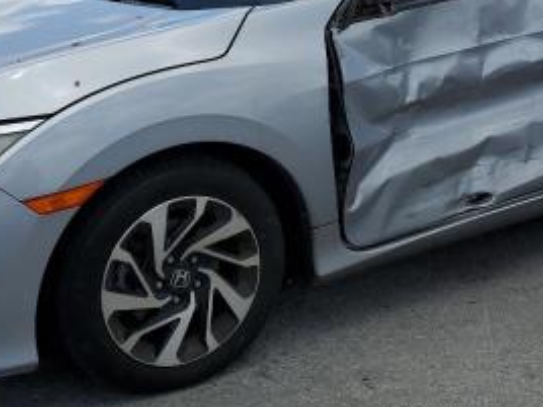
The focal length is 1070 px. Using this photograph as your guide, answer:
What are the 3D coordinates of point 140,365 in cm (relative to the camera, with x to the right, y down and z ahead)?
(-37, 46, 309)

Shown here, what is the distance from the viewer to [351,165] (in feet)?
10.8

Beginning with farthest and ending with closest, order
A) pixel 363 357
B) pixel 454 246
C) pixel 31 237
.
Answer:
1. pixel 454 246
2. pixel 363 357
3. pixel 31 237

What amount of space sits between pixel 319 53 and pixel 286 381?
1.00 meters

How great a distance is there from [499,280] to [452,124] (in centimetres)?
73

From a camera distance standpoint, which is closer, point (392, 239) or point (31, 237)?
point (31, 237)

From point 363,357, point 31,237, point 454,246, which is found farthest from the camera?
point 454,246

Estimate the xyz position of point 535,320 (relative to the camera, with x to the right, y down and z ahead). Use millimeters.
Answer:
(887, 392, 3604)

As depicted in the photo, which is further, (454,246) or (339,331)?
(454,246)

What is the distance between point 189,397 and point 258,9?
3.87 ft

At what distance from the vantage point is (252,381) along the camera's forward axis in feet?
10.7

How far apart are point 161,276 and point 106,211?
27 cm

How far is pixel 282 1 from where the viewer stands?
3311mm

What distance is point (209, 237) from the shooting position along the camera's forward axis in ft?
10.2

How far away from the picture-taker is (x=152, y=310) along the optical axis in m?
3.08

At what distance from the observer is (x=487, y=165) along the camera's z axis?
360cm

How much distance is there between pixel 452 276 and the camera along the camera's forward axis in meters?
3.99

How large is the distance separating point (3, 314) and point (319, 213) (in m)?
0.99

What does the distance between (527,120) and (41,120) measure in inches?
67.6

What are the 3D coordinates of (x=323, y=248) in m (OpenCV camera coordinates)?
(0.16, 0.14, 3.33)

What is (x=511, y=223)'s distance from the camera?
377cm

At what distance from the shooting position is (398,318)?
12.0ft

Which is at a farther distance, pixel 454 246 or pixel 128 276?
pixel 454 246
